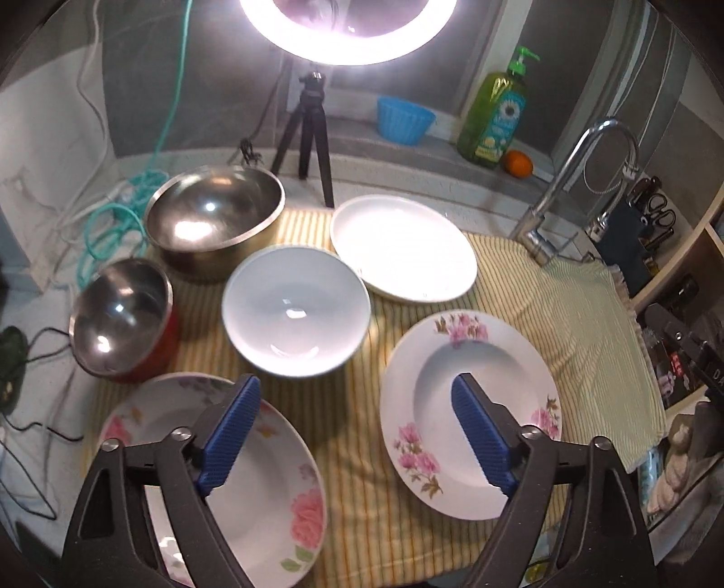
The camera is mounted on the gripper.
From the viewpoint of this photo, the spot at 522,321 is 31.9 centimetres away.
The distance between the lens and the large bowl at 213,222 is 26.8 centimetres.
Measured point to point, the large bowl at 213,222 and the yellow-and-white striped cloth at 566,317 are 51.3 centimetres apart.
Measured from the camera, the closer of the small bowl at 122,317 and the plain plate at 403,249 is the small bowl.
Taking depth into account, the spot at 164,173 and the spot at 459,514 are 60.5 centimetres apart.
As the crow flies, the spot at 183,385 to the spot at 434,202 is 50.5 centimetres.
